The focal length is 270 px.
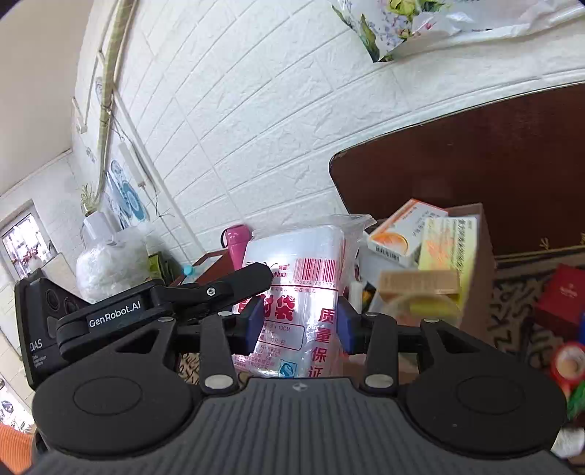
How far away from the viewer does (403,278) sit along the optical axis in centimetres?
25.4

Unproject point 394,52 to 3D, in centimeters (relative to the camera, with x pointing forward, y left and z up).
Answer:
(27.4, -12.0, 23.7)

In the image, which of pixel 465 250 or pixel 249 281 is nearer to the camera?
pixel 249 281

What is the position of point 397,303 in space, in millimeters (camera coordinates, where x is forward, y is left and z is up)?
(243, -92, -62)

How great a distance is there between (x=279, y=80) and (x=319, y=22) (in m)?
0.13

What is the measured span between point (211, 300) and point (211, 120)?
21.73 inches

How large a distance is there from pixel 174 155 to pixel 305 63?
0.54m

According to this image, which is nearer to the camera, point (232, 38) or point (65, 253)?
point (232, 38)

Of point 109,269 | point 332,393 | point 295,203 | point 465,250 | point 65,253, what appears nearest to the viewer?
point 332,393

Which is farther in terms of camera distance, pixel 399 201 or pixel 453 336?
pixel 399 201

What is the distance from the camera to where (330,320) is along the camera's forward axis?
0.13m

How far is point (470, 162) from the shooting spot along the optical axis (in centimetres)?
30.9

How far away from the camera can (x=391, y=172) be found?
39.7 centimetres

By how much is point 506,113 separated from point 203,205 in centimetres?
78.7

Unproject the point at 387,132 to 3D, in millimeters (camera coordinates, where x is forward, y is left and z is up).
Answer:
(365, -127, 155)

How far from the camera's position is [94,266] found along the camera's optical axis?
990 millimetres

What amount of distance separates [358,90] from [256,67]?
0.20 m

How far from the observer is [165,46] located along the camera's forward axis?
512 mm

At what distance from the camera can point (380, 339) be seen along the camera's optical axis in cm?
7.7

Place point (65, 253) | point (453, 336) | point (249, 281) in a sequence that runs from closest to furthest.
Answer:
point (453, 336) → point (249, 281) → point (65, 253)

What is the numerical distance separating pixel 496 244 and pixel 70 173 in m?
2.68

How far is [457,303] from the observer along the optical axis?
0.21m

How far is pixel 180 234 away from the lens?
39.97 inches
